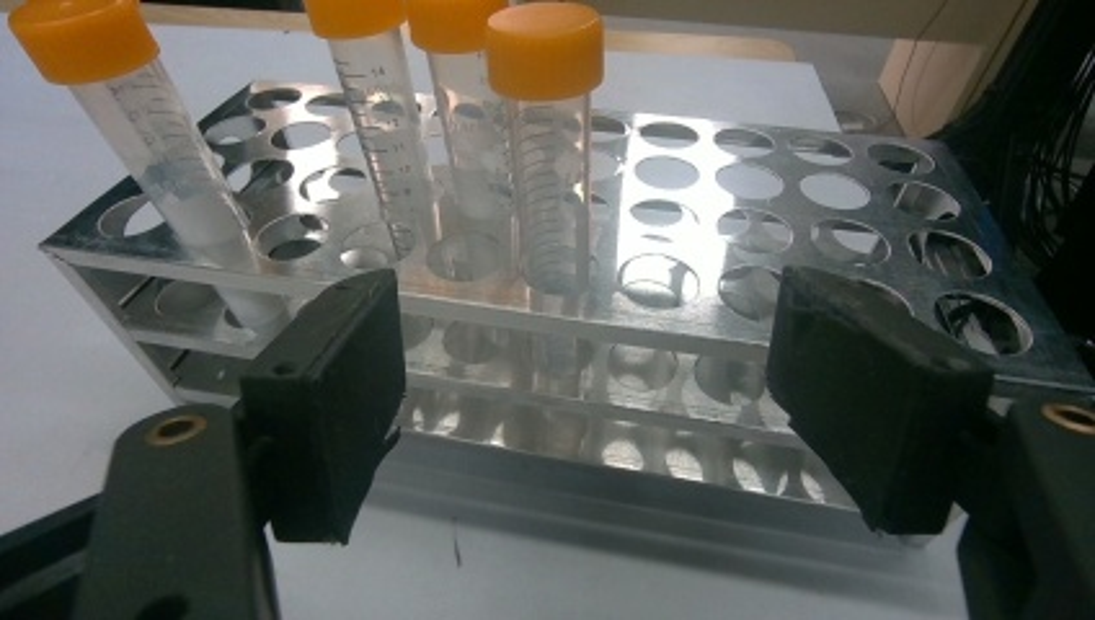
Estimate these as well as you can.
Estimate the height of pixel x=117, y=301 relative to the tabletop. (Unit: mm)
49
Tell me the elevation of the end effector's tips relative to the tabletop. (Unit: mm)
77
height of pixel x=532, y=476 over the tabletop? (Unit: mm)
0
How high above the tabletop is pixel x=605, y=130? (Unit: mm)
69
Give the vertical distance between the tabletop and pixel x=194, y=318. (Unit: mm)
42
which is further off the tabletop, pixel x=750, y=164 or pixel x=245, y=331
pixel x=750, y=164
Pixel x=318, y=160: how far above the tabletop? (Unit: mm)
73
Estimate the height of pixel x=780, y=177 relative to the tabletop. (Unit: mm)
72
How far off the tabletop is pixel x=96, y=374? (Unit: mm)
0
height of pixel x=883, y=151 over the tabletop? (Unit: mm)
70
